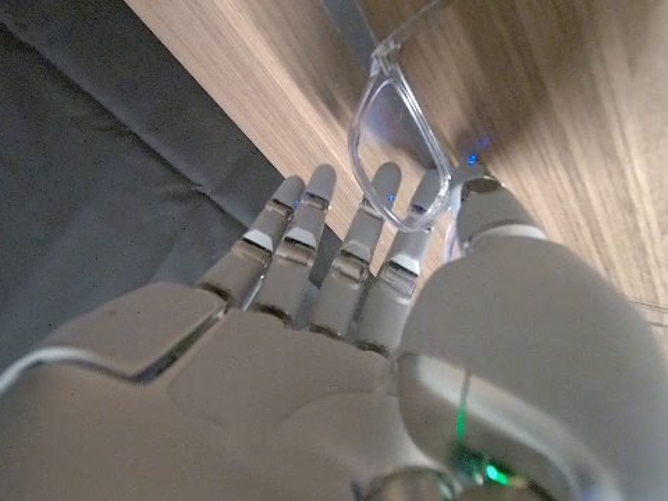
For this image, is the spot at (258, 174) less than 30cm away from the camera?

no

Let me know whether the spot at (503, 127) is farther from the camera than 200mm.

no

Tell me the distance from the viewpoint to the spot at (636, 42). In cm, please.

6.9

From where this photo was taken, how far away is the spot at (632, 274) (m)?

0.119

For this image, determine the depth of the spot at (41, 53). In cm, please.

29.2

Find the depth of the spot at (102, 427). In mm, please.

51

